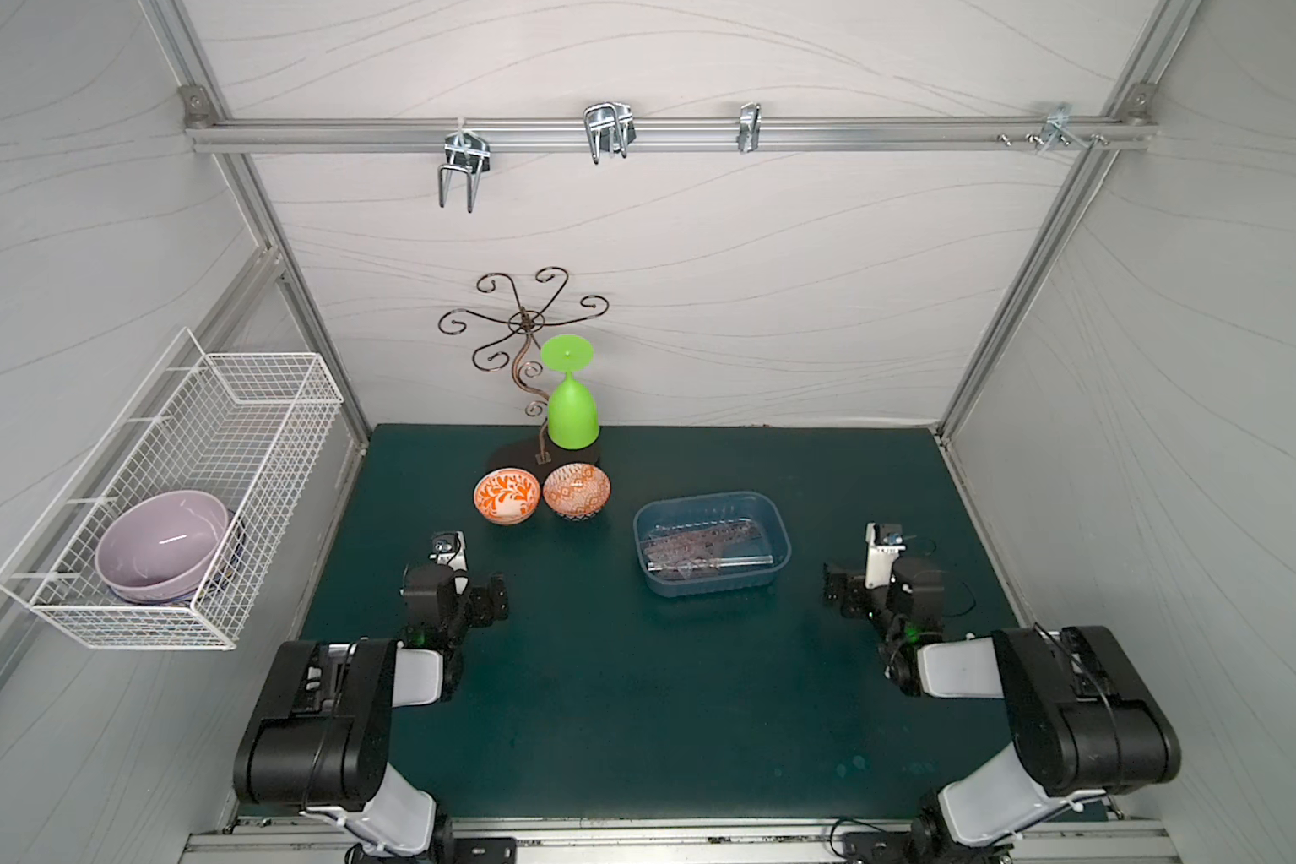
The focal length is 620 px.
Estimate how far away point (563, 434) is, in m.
0.97
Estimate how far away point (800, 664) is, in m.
0.93
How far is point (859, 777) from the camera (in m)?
0.83
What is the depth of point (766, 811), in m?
0.80
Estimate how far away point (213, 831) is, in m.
0.82
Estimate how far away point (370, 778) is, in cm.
47.4
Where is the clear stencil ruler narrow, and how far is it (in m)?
(666, 541), 1.050 m
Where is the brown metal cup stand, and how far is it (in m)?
(490, 360), 0.873 m
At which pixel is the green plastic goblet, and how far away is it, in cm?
(572, 424), 95.5 cm
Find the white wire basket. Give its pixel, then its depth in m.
(223, 449), 0.771 m
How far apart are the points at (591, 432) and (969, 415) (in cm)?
76.4
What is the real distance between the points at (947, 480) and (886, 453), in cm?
12.1
